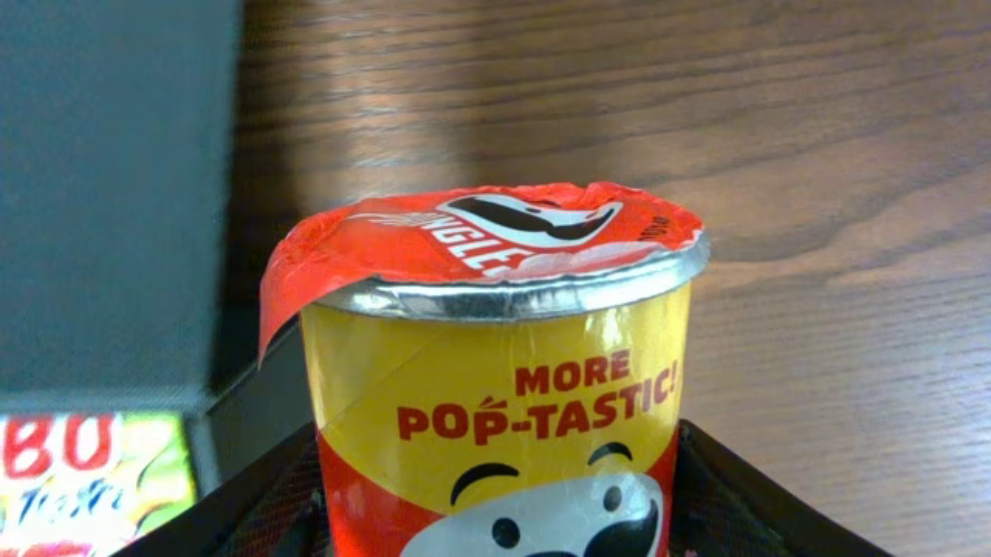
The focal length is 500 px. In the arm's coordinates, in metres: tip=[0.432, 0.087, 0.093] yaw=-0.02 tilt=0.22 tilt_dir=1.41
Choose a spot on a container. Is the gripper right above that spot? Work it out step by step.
Container: pixel (490, 299)
Going straight down, the gripper lands at: (483, 312)
Offset right in the picture: about -0.001 m
Offset up in the picture: about 0.039 m
Picture right, in the arm's axes = (cos(yaw), sin(yaw)) = (cos(-0.02), sin(-0.02)) = (1.000, -0.020)
Picture up, in the arm's axes = (-sin(yaw), cos(yaw)) = (0.020, 1.000)
Move = offset right * picture right + offset up * picture up = -0.001 * (1.000, -0.020) + 0.039 * (0.020, 1.000) = (0.000, 0.039) m
New position = tip + move = (0.432, 0.087) + (0.000, 0.039) = (0.432, 0.126) m
Length of the move = sqrt(0.000^2 + 0.039^2) = 0.039 m
Lined up (within 0.02 m)? 0.039 >= 0.02, so no
